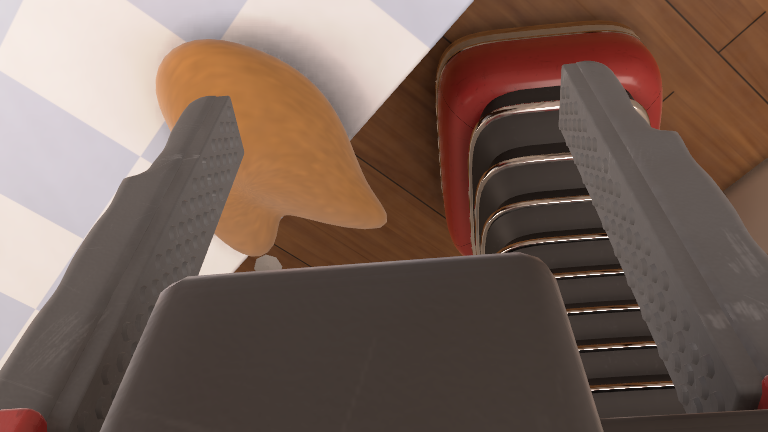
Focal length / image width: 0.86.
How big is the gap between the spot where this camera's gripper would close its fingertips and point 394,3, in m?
0.56

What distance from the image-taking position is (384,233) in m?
1.77

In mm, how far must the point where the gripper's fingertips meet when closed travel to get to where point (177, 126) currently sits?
53

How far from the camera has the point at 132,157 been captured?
0.81 meters

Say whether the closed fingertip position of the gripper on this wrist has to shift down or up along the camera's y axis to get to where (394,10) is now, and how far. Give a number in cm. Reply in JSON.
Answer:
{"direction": "up", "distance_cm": 19.1}

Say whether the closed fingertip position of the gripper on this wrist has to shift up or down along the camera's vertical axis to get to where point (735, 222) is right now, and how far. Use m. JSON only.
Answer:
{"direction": "down", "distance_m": 0.028}

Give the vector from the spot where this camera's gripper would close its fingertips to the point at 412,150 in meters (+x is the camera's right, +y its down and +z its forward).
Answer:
(0.067, -0.134, 1.458)

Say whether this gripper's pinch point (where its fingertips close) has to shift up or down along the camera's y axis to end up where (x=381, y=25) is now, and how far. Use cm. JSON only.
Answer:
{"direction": "up", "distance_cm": 17.8}

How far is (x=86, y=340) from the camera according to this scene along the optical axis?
9.5 cm

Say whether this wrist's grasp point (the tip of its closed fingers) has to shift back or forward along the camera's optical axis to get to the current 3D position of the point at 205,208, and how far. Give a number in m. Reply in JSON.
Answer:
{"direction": "back", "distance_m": 0.027}

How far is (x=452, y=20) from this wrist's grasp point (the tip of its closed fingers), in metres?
0.57

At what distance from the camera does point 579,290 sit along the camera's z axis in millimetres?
1101

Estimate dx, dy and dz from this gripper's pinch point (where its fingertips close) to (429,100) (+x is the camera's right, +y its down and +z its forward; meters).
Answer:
(0.104, -0.244, 1.381)

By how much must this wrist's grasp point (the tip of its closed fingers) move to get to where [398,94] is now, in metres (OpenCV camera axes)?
(0.031, -0.257, 1.374)

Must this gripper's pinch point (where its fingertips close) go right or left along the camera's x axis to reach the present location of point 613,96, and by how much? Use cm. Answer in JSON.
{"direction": "right", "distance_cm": 4.6}

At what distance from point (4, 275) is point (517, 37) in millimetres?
1030

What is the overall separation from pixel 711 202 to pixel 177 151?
10.3 cm

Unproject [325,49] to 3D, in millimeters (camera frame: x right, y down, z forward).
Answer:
(-64, -183, 724)

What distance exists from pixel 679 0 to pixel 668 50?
111mm

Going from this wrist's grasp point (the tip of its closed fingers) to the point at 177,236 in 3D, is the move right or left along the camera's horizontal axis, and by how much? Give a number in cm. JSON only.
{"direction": "left", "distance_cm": 4.1}
